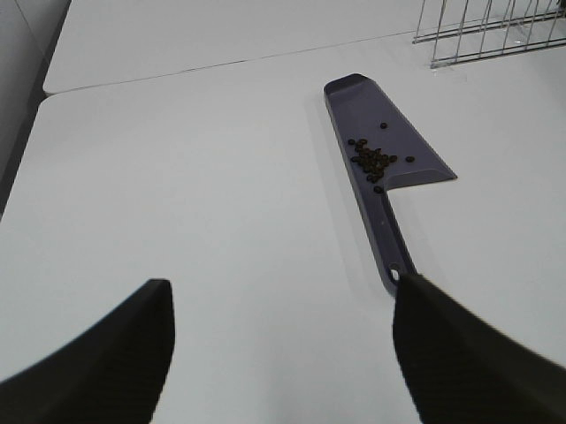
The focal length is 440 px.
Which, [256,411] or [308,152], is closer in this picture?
[256,411]

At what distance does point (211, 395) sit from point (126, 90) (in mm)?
464

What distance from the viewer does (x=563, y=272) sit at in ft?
1.296

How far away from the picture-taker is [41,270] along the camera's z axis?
44.4cm

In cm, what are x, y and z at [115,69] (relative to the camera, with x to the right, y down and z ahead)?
(-26.0, -19.3, 68.8)

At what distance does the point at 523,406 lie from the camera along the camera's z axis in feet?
0.209

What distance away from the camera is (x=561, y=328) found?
0.361 meters

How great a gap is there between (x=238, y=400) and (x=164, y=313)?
0.884ft

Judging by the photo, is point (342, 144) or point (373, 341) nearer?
point (373, 341)

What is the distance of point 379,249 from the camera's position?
42.1cm

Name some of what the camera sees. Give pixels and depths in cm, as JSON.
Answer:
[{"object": "coffee bean", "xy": [371, 159], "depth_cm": 50.6}]

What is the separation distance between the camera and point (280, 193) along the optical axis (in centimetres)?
48.4

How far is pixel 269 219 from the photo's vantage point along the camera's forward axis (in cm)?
46.2

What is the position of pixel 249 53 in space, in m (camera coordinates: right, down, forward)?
(-0.050, -0.220, 0.689)

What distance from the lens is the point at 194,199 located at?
0.490 metres

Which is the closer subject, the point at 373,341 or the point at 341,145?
the point at 373,341

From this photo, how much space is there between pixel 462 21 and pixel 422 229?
0.384 meters

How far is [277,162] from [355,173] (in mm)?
93
